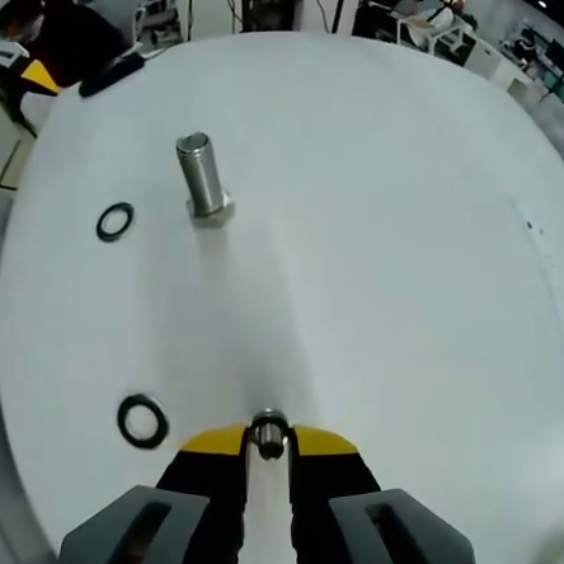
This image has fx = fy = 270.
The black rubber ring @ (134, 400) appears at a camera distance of 5.8 inches.
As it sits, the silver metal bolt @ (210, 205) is 2.6 inches tall.
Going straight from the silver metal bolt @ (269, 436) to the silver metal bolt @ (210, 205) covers 5.4 inches.
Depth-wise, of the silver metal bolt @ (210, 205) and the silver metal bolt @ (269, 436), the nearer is the silver metal bolt @ (269, 436).
